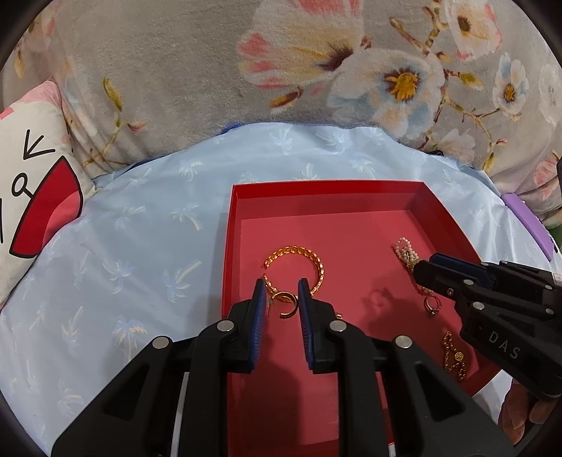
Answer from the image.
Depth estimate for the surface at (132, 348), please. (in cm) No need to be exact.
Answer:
13cm
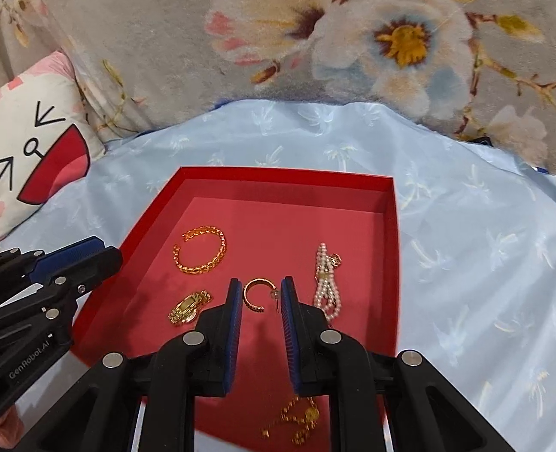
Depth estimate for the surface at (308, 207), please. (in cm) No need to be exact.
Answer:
29cm
